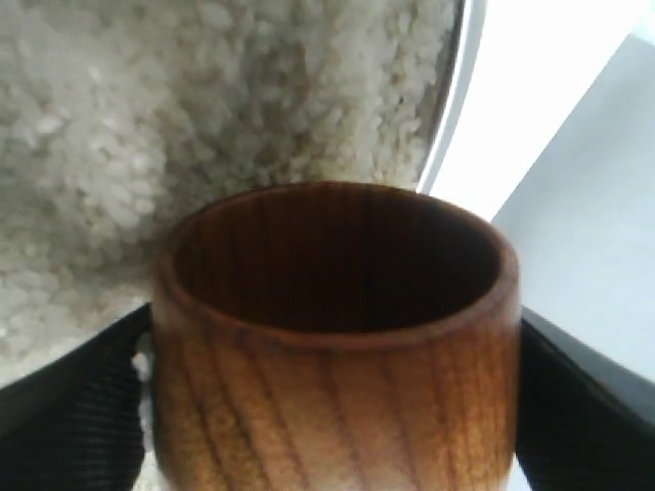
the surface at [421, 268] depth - 12.5 cm.
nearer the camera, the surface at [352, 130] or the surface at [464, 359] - The surface at [464, 359].
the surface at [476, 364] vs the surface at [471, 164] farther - The surface at [471, 164].
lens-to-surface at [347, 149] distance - 12.9 cm.
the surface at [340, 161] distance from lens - 13.0 cm.
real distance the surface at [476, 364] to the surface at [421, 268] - 5.0 cm.
